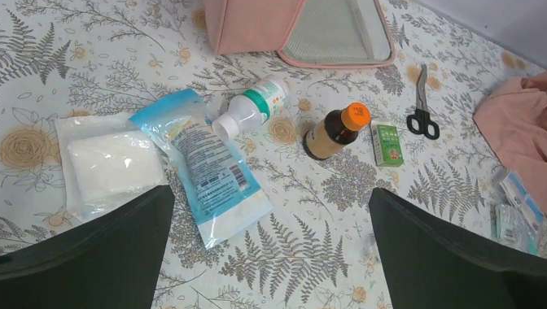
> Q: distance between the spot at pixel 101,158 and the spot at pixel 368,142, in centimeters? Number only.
34.5
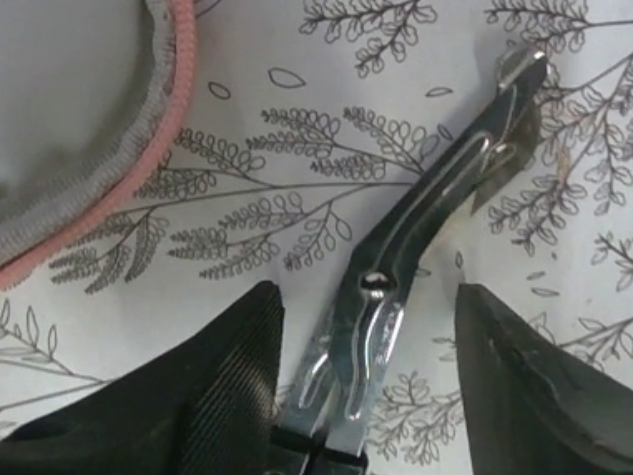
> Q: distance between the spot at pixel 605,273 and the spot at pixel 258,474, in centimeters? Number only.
8.1
